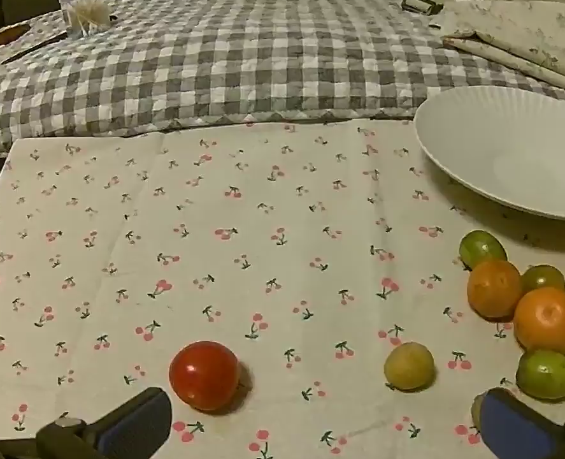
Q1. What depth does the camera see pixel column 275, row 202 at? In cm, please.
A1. 37.8

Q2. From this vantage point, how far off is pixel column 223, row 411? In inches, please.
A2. 9.6

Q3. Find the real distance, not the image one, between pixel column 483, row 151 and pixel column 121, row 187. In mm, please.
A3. 329

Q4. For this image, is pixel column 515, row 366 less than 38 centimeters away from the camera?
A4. Yes

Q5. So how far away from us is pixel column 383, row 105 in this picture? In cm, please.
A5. 45.3

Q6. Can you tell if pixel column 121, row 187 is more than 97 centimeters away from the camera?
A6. No

